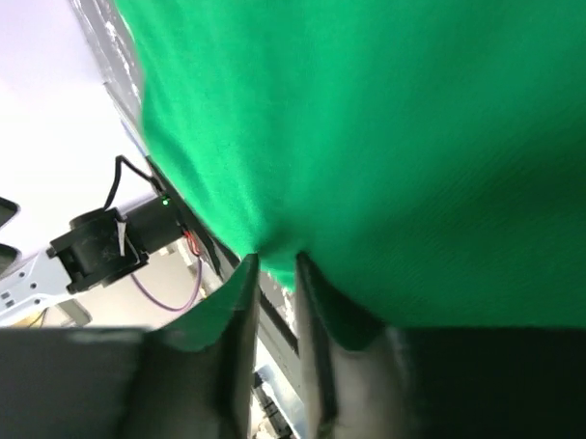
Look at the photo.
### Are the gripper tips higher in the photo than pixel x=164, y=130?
No.

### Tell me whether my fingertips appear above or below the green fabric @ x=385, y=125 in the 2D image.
Below.

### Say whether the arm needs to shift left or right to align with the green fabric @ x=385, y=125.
Right.

